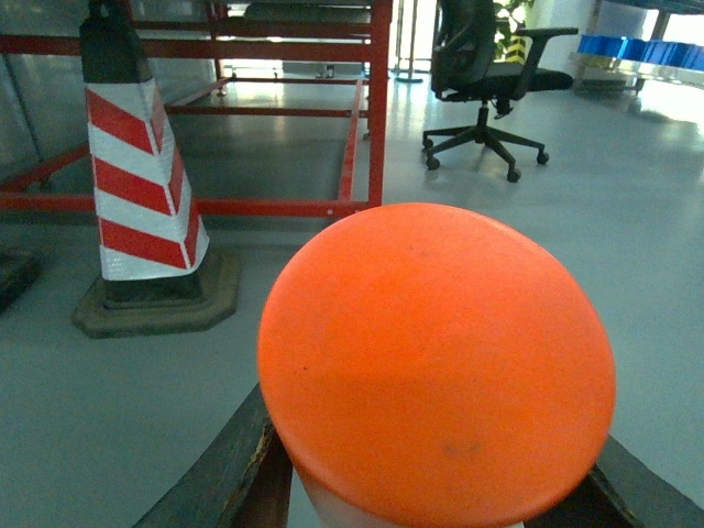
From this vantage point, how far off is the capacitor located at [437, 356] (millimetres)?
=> Roughly 60mm from the viewpoint.
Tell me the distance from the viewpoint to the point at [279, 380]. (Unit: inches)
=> About 2.4in.
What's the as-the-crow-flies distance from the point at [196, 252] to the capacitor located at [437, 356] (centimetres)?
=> Close to 110.0cm.
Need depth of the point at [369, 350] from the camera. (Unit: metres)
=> About 0.061m.
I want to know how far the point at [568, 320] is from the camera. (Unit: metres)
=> Roughly 0.062m from the viewpoint.
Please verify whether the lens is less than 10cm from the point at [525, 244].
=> Yes.
